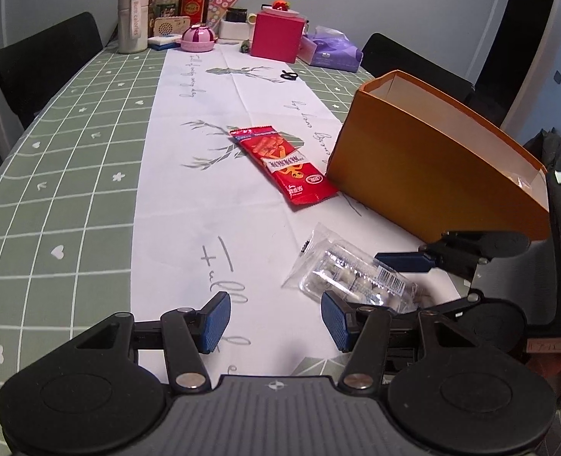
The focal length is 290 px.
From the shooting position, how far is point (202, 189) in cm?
27.1

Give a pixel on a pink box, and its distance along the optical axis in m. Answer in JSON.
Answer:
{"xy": [278, 37], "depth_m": 0.584}

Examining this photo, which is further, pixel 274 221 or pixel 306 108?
pixel 306 108

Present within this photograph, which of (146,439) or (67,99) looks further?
(67,99)

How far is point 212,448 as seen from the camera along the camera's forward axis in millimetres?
40

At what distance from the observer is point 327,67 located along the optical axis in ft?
2.171

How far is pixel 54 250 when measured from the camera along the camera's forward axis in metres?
0.190

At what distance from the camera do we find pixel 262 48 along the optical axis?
60.7 centimetres

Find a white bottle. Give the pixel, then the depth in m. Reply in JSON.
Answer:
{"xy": [133, 12], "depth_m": 0.460}

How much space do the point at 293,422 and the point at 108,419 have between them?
0.038 metres

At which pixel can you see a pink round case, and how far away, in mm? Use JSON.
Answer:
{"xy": [197, 38], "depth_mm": 563}

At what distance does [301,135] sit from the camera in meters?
0.378

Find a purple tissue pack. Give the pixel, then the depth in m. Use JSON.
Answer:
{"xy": [332, 51], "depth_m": 0.630}

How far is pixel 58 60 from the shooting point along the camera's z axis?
424 millimetres

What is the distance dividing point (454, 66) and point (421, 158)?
1316 mm

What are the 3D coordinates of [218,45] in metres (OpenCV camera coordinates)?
(-0.169, -0.509, 0.667)

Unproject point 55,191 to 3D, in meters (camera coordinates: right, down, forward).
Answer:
(-0.235, -0.038, 0.230)

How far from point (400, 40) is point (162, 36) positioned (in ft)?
3.012

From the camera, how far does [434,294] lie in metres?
0.241

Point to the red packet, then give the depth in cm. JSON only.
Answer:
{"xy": [283, 164], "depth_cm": 30.6}

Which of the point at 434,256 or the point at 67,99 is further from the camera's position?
the point at 67,99

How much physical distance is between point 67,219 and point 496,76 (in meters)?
2.951

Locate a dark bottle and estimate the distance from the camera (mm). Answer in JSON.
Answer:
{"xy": [194, 0], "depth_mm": 638}
